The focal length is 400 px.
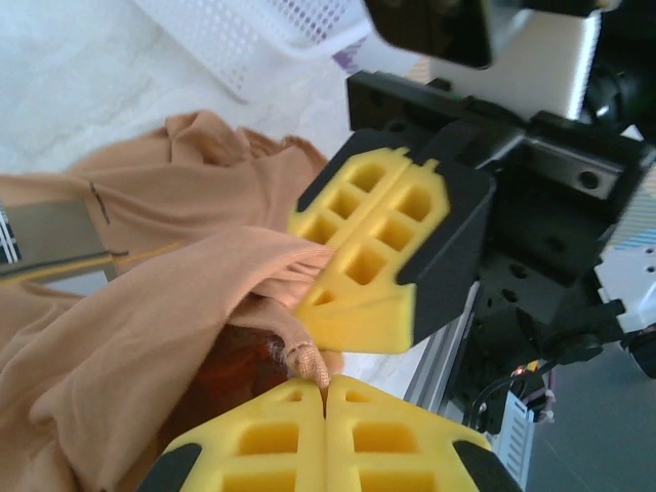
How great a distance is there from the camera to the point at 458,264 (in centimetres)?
11.8

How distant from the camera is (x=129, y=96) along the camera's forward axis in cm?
37.5

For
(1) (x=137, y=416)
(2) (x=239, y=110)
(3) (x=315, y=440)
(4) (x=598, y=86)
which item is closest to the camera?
(3) (x=315, y=440)

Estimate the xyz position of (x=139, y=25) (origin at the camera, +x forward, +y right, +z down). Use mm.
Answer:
(430, -197, -240)

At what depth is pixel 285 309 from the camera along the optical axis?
0.340 ft

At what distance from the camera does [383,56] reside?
0.656 m

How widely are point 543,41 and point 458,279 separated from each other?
7.0cm

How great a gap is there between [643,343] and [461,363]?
16.48 inches

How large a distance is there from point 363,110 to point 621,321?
322mm

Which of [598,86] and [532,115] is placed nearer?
[532,115]

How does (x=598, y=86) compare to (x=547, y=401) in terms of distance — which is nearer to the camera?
(x=598, y=86)

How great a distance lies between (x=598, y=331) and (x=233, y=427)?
38.7 cm

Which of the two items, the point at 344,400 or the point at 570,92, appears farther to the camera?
the point at 570,92

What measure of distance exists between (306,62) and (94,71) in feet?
0.646

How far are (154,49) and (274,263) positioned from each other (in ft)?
1.377

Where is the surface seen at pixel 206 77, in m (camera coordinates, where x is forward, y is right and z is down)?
(0.445, -0.129, -0.189)

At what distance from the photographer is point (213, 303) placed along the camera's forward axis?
95 millimetres

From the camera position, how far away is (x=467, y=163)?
0.379 ft

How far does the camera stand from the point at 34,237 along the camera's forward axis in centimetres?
26.0

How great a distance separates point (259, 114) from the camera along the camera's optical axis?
0.463 m

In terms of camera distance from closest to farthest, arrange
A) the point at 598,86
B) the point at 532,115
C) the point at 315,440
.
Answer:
the point at 315,440
the point at 532,115
the point at 598,86

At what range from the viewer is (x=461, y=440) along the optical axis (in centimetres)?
6.1

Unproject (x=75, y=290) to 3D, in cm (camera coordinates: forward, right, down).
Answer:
(25.4, -15.7, 2.7)
